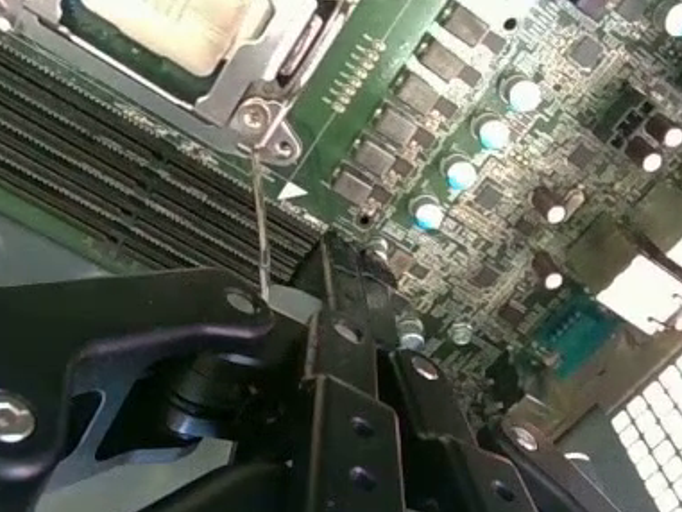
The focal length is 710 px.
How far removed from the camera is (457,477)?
0.302 feet

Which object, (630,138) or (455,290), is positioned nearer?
(630,138)

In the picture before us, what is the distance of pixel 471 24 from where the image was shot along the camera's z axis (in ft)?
0.626

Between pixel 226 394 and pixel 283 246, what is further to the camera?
pixel 283 246

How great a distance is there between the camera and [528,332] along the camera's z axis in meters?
0.237

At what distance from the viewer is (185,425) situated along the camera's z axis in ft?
0.340

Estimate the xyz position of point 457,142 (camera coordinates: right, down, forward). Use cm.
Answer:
(3.3, -3.2, 20.7)

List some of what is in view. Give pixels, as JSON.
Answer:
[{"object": "thin wire locking lever", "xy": [262, 206]}]

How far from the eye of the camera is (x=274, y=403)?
10.9 cm

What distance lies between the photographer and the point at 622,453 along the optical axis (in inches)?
7.78

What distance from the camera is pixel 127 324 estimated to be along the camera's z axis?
0.090m

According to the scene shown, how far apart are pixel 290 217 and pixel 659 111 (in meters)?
0.106

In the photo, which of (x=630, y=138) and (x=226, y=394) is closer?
(x=226, y=394)

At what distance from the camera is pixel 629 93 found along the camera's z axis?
202mm

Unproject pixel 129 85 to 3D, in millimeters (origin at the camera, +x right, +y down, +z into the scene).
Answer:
(-57, -46, 193)

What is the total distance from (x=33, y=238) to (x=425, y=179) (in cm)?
11.9

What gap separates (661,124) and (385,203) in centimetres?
7.7

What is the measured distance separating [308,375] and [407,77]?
114 millimetres
